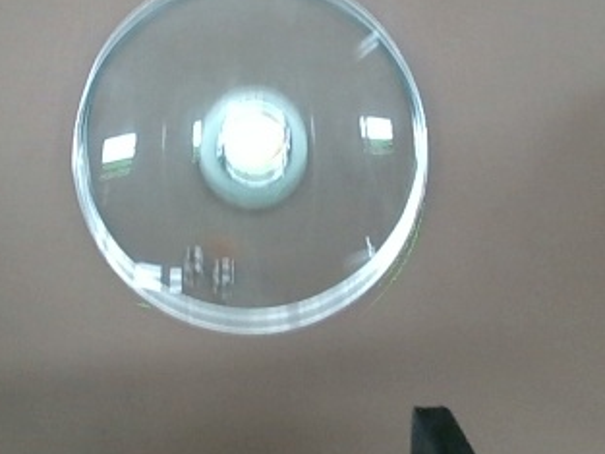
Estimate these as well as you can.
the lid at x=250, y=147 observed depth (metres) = 0.49
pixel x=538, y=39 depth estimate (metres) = 0.53
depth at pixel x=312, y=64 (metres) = 0.51
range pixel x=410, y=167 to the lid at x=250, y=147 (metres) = 0.11
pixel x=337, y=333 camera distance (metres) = 0.52
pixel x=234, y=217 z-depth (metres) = 0.51
